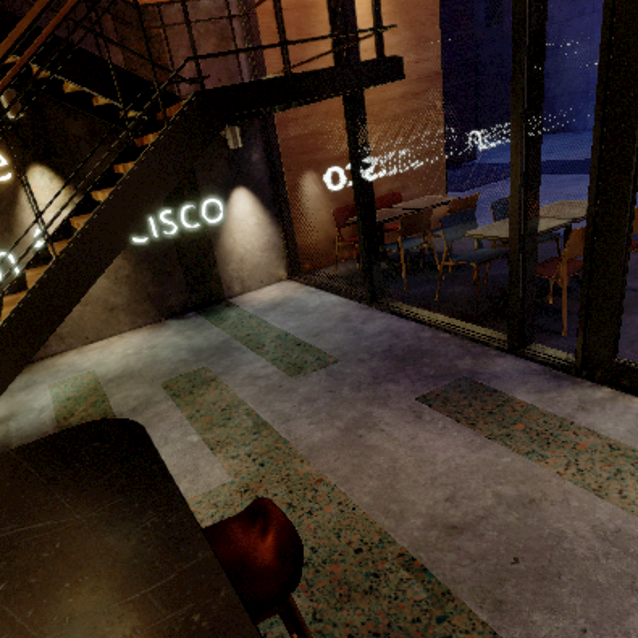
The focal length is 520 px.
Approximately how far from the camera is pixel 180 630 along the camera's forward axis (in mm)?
868

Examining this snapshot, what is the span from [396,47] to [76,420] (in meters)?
6.50

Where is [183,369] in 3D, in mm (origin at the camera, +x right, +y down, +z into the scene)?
(-1397, 529, 5172)

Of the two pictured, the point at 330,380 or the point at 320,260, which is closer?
the point at 330,380

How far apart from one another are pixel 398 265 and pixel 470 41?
1421 centimetres

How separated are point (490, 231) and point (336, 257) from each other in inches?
109

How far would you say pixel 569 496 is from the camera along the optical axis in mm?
2718

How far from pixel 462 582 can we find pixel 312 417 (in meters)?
1.81

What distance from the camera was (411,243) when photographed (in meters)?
6.52

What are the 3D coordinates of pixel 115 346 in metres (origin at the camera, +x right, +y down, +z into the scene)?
(-2.51, 0.36, 6.19)

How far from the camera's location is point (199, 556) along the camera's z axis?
1043 millimetres

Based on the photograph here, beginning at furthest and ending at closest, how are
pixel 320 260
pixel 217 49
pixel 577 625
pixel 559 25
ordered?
pixel 559 25
pixel 320 260
pixel 217 49
pixel 577 625

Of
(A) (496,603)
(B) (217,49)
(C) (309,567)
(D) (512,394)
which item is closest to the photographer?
(A) (496,603)

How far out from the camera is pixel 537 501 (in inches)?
107

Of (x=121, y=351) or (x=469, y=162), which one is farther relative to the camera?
(x=469, y=162)

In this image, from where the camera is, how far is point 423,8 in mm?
7897

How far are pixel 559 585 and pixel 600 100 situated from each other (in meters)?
2.65

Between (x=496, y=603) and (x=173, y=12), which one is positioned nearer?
(x=496, y=603)

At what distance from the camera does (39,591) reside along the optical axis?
1001 millimetres

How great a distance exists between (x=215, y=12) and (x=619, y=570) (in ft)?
22.2

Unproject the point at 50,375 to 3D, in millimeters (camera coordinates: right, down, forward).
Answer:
(-3052, 651, 5611)

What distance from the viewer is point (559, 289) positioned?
18.2ft

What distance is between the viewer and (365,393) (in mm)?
4108
